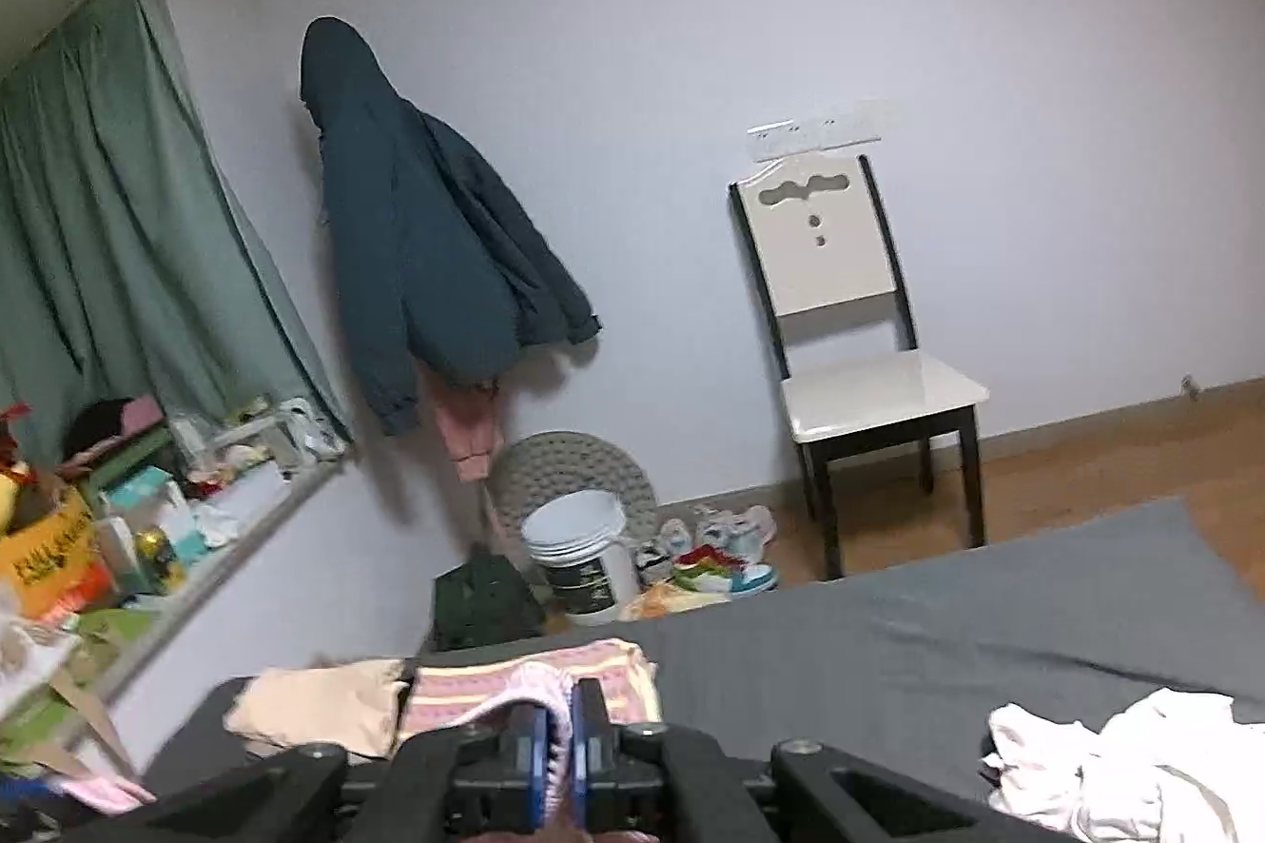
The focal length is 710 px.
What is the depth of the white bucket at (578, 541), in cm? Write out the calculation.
Real span ~ 21.7 cm
Edge pixels: (544, 572), (627, 545)
Span in pixels = sqrt((627 - 544)**2 + (572 - 545)**2) = 87 px
Depth = focal length * real span / span in pixels = 710 * 21.7 / 87 = 177.1 cm
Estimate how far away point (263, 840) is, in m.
0.063
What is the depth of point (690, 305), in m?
1.767
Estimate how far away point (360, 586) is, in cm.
162.3
